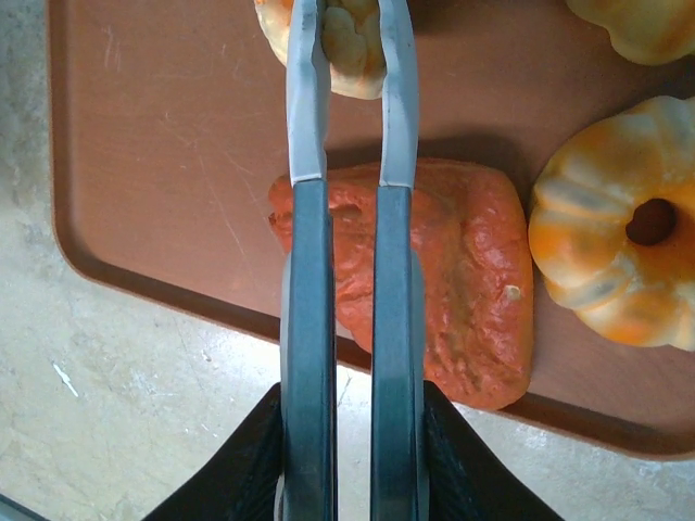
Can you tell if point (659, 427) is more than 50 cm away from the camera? no
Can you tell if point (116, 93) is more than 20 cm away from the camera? yes
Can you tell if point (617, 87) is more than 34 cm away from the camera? no
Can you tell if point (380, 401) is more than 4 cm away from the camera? yes
